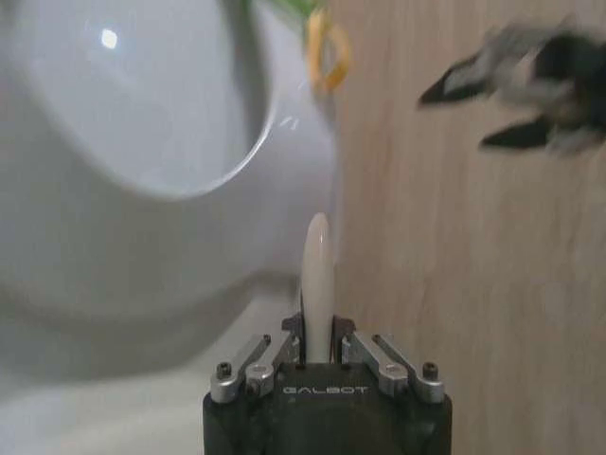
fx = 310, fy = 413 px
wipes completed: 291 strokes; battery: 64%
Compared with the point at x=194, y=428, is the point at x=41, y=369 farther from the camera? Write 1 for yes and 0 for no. 0
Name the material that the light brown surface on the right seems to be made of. Wood or wood-look laminate
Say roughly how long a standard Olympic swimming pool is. 50 metres
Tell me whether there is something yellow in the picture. Yes, there is something yellow near the top.
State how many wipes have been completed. 291 strokes
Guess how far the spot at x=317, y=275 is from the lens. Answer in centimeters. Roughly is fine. 18
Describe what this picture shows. A dark robot gripper with a pale fingertip points toward a smooth, rounded white object beside a light brown wood-grain surface, with another blurry gripper at the upper right.
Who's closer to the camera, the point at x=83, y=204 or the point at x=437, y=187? point at x=83, y=204
